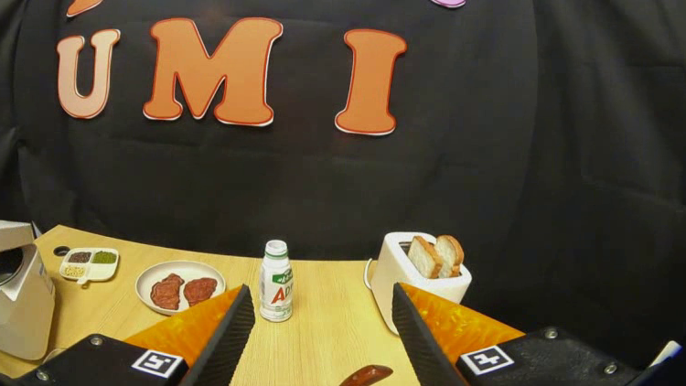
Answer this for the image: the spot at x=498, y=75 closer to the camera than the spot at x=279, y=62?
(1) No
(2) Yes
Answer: 1
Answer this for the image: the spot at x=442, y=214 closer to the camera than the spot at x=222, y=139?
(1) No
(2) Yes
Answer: 1
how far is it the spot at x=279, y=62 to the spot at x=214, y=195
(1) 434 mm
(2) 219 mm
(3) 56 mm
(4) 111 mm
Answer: 1
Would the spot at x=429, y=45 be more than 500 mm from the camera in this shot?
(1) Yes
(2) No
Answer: 1
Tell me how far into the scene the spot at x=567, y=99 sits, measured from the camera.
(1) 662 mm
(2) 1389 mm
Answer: 1
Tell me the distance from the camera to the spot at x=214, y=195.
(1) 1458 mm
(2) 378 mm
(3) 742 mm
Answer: 3
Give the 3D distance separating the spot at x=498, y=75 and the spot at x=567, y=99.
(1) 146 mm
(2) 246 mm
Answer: 2
